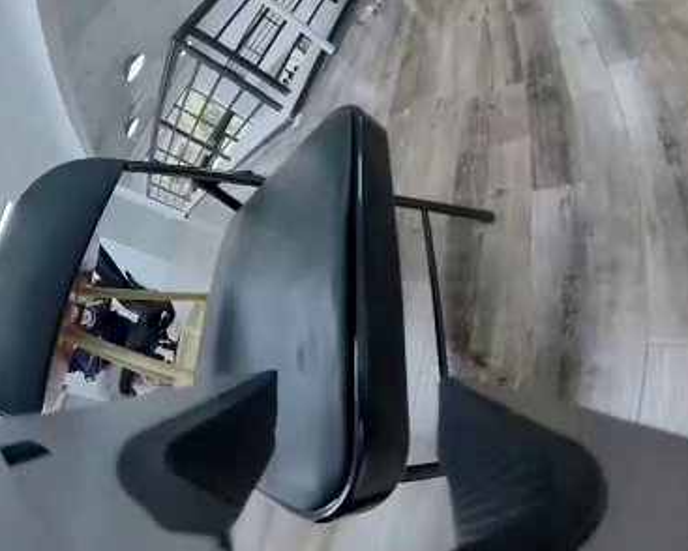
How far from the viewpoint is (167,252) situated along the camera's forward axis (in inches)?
196.97

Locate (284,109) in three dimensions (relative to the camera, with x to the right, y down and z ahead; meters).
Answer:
(-0.453, -1.191, 1.816)

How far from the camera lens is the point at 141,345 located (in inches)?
57.32

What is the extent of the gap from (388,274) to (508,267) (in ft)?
1.313

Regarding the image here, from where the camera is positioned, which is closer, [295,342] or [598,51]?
[295,342]

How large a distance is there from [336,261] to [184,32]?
217.0cm

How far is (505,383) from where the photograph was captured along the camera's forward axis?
0.442m

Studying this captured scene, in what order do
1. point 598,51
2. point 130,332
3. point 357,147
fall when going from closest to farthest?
point 357,147 → point 598,51 → point 130,332

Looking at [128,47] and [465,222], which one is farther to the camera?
[128,47]

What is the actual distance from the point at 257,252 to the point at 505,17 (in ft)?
3.432

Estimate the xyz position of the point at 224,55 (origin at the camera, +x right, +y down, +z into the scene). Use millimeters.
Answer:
(-864, -1489, 1529)

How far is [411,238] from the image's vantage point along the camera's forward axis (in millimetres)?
697

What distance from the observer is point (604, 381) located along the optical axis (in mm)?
320

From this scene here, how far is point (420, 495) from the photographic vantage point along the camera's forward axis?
1.596 ft

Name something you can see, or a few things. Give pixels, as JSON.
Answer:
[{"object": "seat", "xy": [302, 321]}]

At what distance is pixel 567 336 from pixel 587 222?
0.200 m

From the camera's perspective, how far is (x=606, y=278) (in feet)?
1.141

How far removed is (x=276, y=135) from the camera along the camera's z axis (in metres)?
2.011
